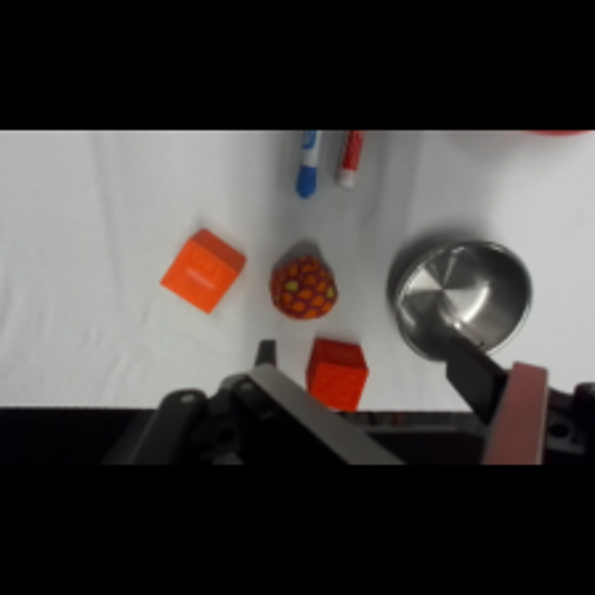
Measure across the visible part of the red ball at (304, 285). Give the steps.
True size ≈ 6.4 cm
Edges: (272, 302), (329, 274)
Size in the image = √((329 − 272)² + (302 − 274)²) = 64 px
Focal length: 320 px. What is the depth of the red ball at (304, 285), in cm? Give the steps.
Distance from the camera = focal length × true size / size in the image = 320 × 6.4 / 64 = 32.0 cm
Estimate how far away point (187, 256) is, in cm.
29.7
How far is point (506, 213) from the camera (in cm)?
33.9
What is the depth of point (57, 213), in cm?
33.1
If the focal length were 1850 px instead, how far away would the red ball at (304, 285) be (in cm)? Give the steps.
Distance from the camera = focal length × true size / size in the image = 1850 × 6.4 / 64 = 185.0 cm
